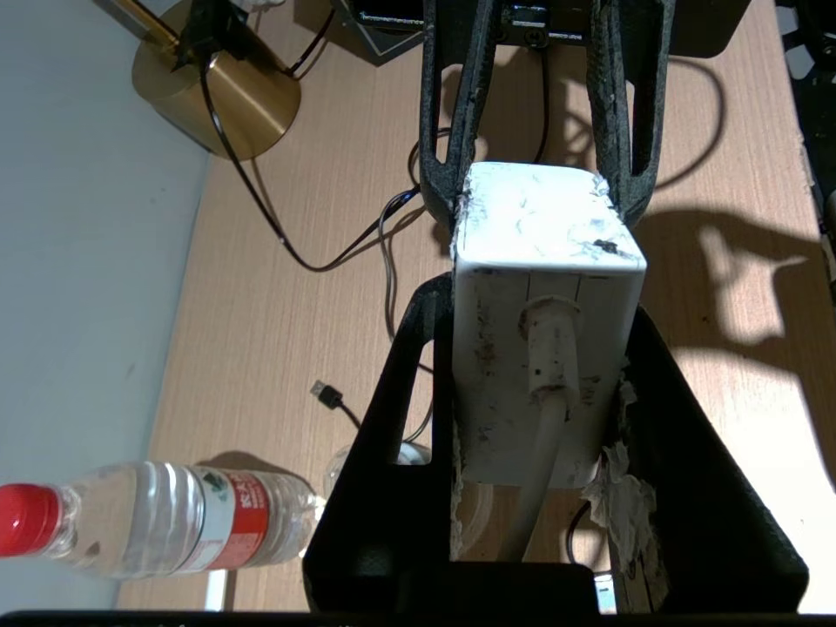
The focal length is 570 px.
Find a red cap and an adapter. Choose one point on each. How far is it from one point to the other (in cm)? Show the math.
Red cap: pixel (15, 521), depth ≈ 27.2 cm
Adapter: pixel (542, 349), depth ≈ 8.3 cm
Offset in the image plane ≈ 25.0 cm
Depth offset = 27.2 - 8.3 = 18.9 cm
Total distance = sqrt(offset in the image plane^2 + depth offset^2) = sqrt(25.0^2 + 18.9^2) = 31.3 cm
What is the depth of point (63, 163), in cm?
50.1
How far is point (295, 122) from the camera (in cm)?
60.9
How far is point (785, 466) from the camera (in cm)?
34.0
